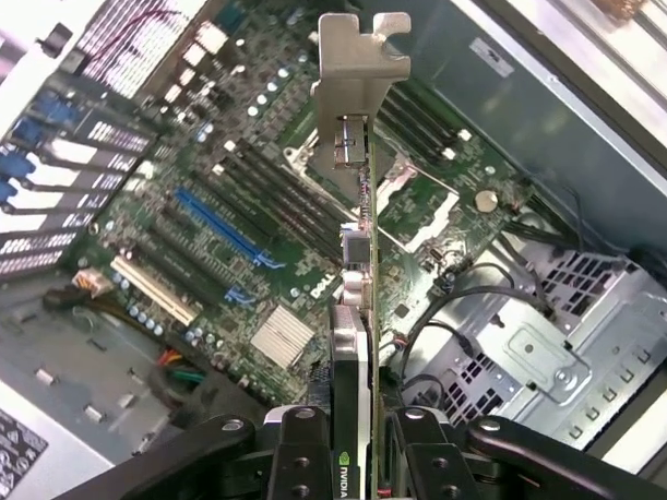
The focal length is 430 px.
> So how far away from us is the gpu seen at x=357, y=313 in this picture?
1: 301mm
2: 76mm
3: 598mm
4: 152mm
4
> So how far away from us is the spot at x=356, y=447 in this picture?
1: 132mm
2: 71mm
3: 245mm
1
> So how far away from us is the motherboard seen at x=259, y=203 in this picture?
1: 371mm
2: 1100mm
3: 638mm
1
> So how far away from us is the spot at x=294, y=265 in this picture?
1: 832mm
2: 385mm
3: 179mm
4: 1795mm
2
